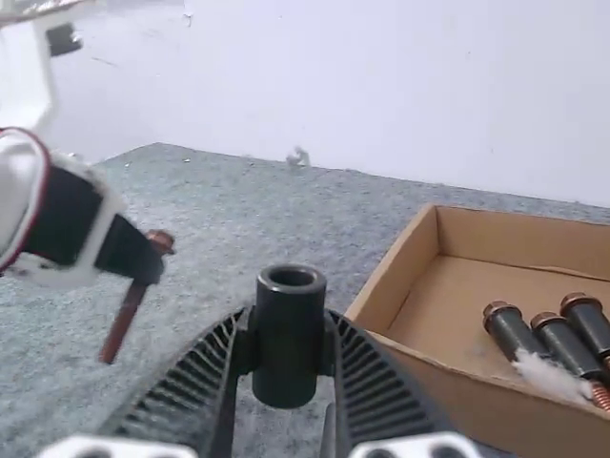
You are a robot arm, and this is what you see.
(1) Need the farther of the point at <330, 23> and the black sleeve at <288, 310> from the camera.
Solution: The point at <330, 23>.
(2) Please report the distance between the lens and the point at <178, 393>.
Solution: 8.6 cm.
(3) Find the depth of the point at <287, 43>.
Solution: 49.2 cm.
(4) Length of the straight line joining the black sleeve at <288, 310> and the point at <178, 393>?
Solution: 3.2 cm.
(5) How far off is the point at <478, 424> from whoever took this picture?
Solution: 17.8 cm.
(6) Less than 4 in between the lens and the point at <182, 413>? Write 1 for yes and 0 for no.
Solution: 1
